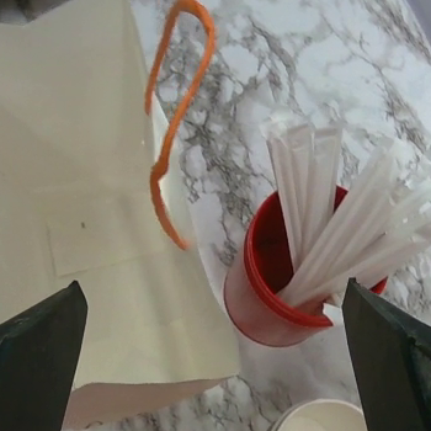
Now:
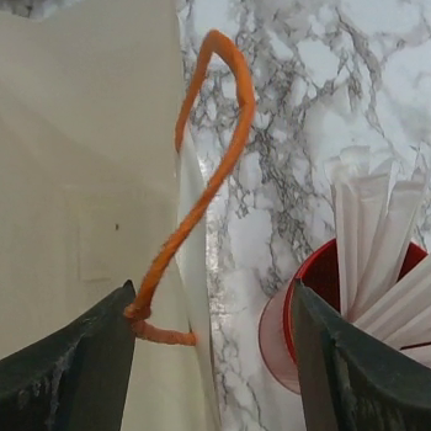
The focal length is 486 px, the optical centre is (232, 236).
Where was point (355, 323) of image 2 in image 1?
[304, 262]
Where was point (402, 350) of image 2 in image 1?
[344, 272]
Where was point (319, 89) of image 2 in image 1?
[244, 85]
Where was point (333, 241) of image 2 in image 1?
[275, 193]
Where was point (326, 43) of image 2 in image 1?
[245, 46]
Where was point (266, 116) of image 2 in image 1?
[202, 113]
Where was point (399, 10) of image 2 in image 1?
[302, 13]
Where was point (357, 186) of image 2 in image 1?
[287, 138]
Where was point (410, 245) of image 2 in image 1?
[337, 188]
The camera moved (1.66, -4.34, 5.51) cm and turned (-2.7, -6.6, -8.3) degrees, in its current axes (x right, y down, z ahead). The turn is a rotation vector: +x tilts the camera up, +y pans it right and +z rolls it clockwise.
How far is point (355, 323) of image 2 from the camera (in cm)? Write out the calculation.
In image 1: (304, 262)
Lens distortion: small
Without the rotation = (304, 262) rotated by (2.7, 6.6, 8.3) degrees = (359, 254)
Disparity in y = 254 − 323 = -69 px
Pixels from centre = 254 − 236 = 18 px
Depth = (focal length × move down − pixels from centre × move ahead) ÷ disparity = (486 × (-4.34) − 18 × 5.51) ÷ (-69) = (-2109.24 − 99.18) ÷ (-69) = -2208.42 ÷ (-69) = 32.0 cm
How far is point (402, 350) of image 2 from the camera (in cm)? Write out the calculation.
In image 1: (344, 272)
Lens distortion: small
Without the rotation = (344, 272) rotated by (2.7, 6.6, 8.3) degrees = (399, 270)
Disparity in y = 270 − 350 = -80 px
Pixels from centre = 270 − 236 = 34 px
Depth = (focal length × move down − pixels from centre × move ahead) ÷ disparity = (486 × (-4.34) − 34 × 5.51) ÷ (-80) = (-2109.24 − 187.34) ÷ (-80) = -2296.58 ÷ (-80) = 28.7 cm
